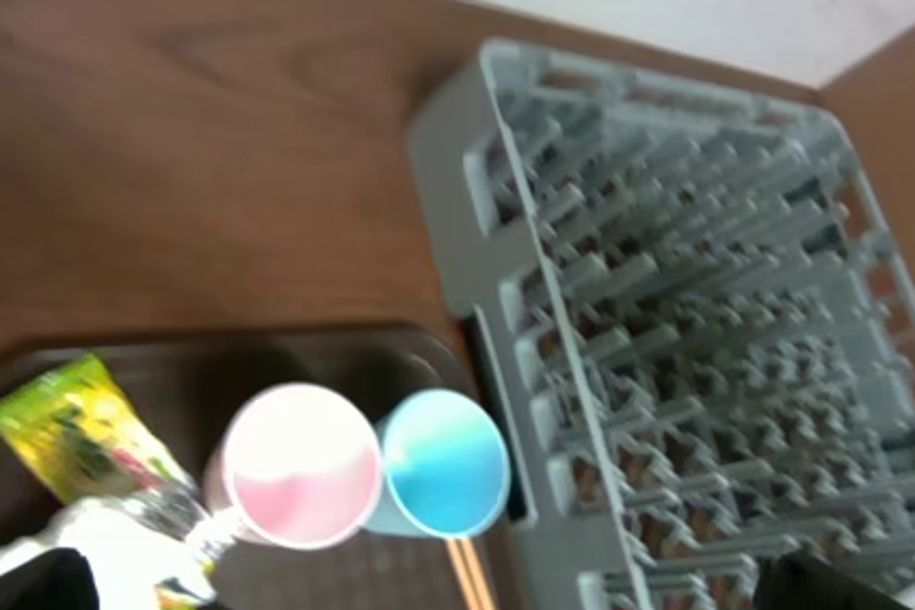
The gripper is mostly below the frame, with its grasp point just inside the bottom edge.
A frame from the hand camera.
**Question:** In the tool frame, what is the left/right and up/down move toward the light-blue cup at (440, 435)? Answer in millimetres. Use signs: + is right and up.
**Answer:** (4, -152)

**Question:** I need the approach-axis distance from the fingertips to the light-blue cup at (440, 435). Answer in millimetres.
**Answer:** 264

